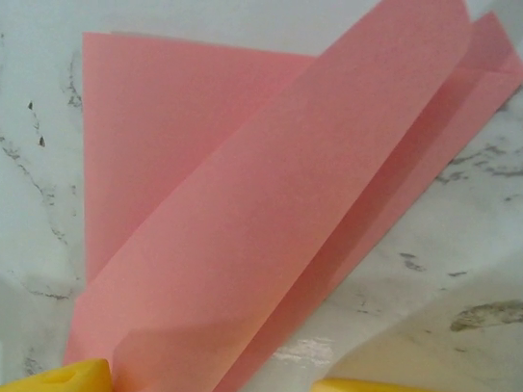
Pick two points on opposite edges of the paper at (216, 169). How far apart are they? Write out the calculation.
True size ≈ 8.2 cm
Opposite edges: (84, 45), (337, 282)
Size in pixels = √((337 − 84)² + (282 − 45)²) = 347 px
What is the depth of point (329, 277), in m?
0.08
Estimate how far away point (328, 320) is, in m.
0.08
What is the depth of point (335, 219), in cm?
7.4
